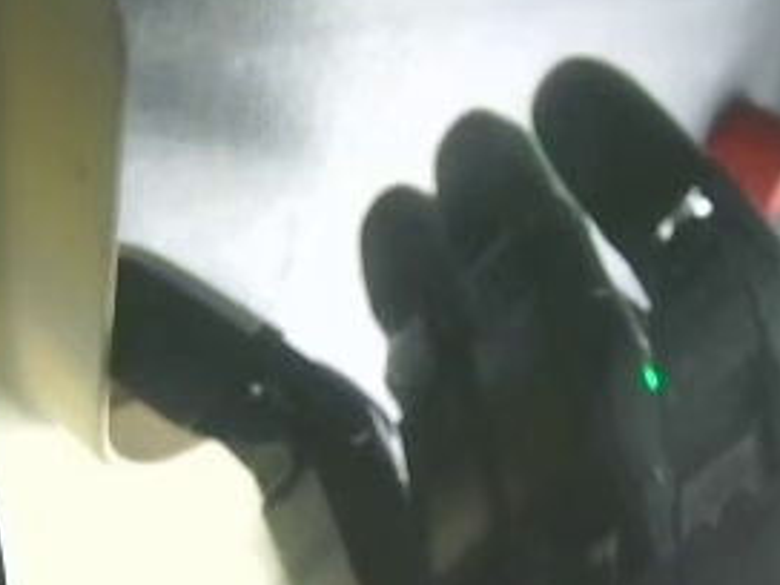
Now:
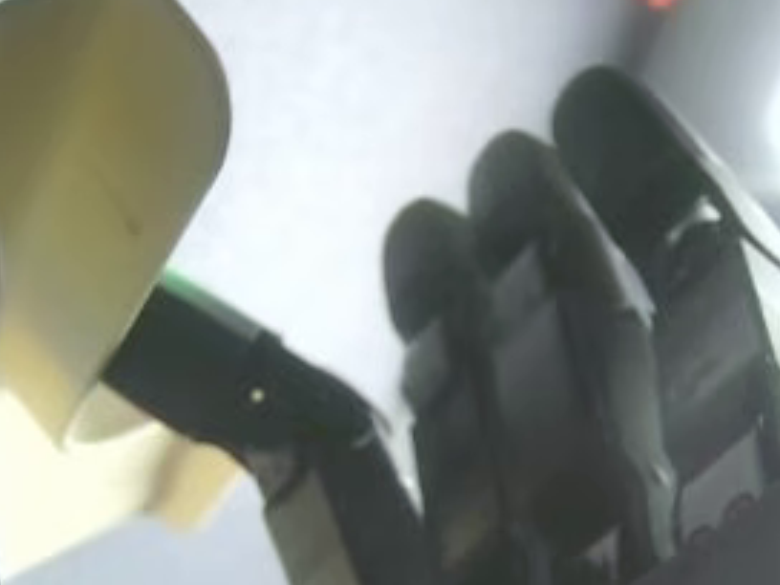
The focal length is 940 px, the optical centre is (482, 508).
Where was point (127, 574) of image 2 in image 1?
out of view
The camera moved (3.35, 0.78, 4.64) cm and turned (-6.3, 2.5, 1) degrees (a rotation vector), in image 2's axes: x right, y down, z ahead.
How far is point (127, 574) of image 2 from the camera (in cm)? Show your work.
Same point in image 1: out of view, so can't triangulate
Estimated depth ~ 29.5 cm
